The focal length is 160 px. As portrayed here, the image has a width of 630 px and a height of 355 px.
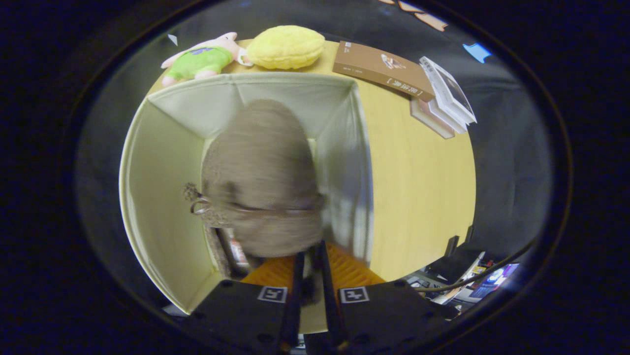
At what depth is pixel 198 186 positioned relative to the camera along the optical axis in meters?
0.204

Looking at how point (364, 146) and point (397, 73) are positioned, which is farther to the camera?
point (397, 73)

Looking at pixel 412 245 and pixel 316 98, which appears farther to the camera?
pixel 412 245

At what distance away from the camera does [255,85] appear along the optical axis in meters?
0.104

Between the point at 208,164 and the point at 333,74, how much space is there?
1.119 ft

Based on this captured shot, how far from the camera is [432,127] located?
0.348 meters

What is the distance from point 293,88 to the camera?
0.114 meters

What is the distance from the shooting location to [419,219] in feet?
1.025

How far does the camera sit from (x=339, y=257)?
0.372 ft

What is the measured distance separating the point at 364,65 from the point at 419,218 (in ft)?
1.376

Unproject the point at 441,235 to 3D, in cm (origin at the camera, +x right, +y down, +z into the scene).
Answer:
(34.9, 16.9, 34.0)

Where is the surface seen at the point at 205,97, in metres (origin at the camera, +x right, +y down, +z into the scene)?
(-0.113, -0.098, 0.106)

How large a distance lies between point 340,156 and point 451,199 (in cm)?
43.4

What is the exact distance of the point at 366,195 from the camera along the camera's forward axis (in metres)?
0.108

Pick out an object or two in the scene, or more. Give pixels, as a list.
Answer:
- taupe shoe (261,177)

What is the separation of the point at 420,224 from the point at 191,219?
0.445m

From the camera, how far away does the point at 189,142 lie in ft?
0.563

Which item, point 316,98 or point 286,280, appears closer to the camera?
point 286,280
